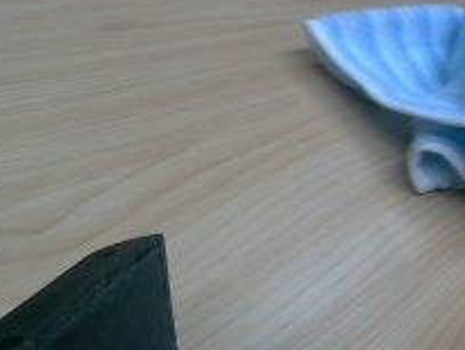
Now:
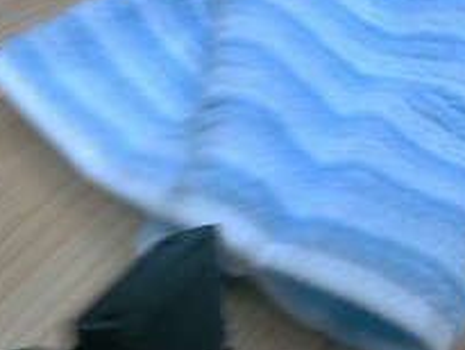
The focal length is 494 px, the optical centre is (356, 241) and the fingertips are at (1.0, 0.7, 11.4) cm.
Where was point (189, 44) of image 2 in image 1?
[424, 57]
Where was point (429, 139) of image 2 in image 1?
out of view
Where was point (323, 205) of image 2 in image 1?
out of view
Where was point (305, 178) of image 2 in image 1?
out of view
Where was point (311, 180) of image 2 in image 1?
out of view
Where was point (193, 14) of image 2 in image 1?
[430, 41]
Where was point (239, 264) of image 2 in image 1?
out of view
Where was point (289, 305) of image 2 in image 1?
out of view
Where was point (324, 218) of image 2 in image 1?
out of view
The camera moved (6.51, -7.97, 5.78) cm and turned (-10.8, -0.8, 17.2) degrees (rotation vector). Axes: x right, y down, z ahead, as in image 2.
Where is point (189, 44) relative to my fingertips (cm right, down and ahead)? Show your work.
Match in image 1: (424, 57)
Lens distortion: small
Corrected for the turn = (424, 57) rotated by (10.8, 0.8, -17.2) degrees = (360, -72)
Disparity in x = 360 - 189 = 171 px
Pixels from centre = 360 - 356 = 4 px
Depth = (focal length * move right - pixels from centre * move ahead) / disparity = (494 * 6.51 - 4 * 5.78) / 171 = (3215.94 - 23.12) / 171 = 3192.82 / 171 = 18.7 cm
Right of the camera = (x - centre x) * depth / focal length = (189 - 356) * 18.7 / 494 = -6.3 cm
Down from the camera = (y - centre y) * depth / focal length = (44 - 241) * 18.7 / 494 = -7.5 cm
Offset = (right, down, depth) - fingertips = (-6.3, -7.5, 18.7) - (1.0, 0.7, 11.4) = (-7.3, -8.2, 7.3) cm
If I closed now, would that point be between the fingertips? no
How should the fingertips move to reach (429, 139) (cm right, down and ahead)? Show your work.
Match in image 1: out of view, so can't triangulate
Estimated depth: about 13.2 cm
Right of the camera = (x - centre x) * depth / focal length = (429 - 356) * 13.2 / 494 = 2.0 cm
Down from the camera = (y - centre y) * depth / focal length = (139 - 241) * 13.2 / 494 = -2.7 cm
Offset = (right, down, depth) - fingertips = (2.0, -2.7, 13.2) - (1.0, 0.7, 11.4) = (1.0, -3.4, 1.8) cm
If I closed now, would that point be between the fingertips? no
